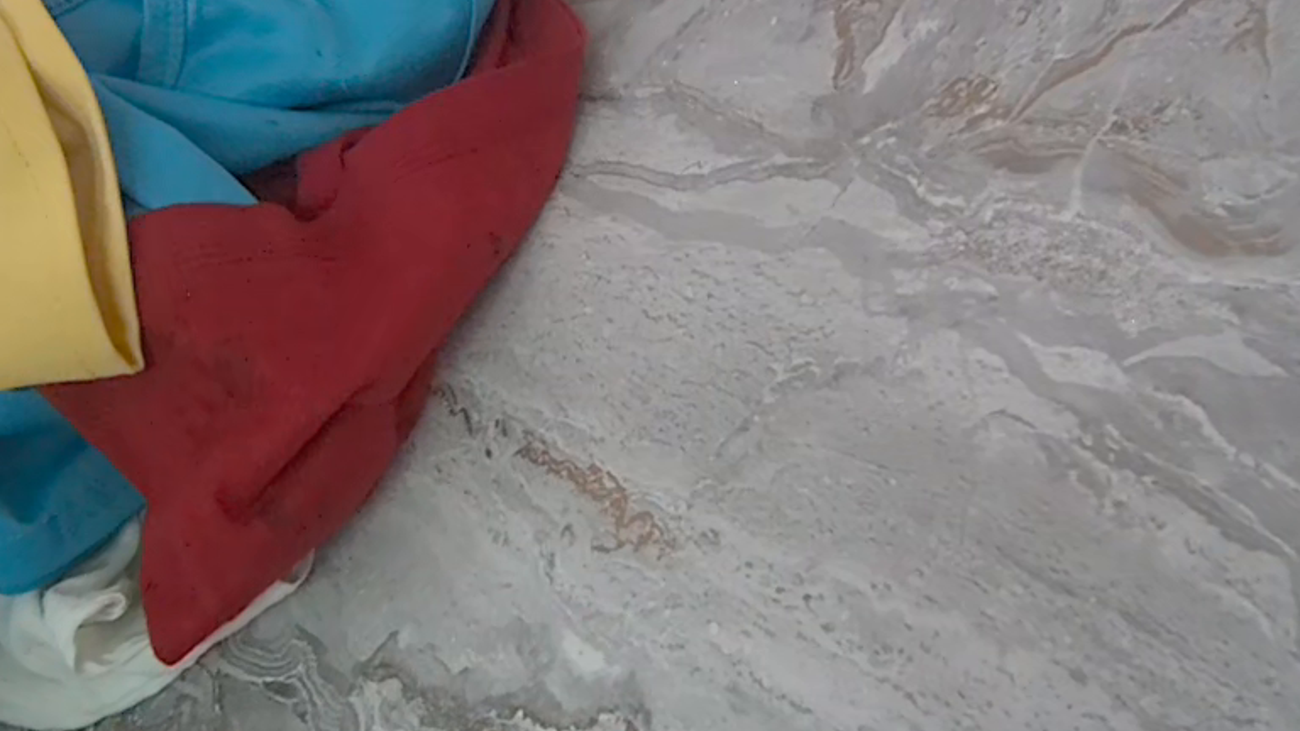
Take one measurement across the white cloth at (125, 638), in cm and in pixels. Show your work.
Physical span ~ 5.1 cm
Edge pixels: (100, 549), (143, 699)
Span in pixels = sqrt((143 - 100)**2 + (699 - 549)**2) = 156 px
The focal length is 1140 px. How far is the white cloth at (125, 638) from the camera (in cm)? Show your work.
Distance from the camera = focal length * physical span / span in pixels = 1140 * 5.1 / 156 = 37.3 cm
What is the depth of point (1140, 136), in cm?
35.4
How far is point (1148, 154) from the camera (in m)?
0.351
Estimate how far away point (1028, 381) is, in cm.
32.3
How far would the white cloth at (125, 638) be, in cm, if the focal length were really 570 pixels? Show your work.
Distance from the camera = focal length * physical span / span in pixels = 570 * 5.1 / 156 = 18.6 cm
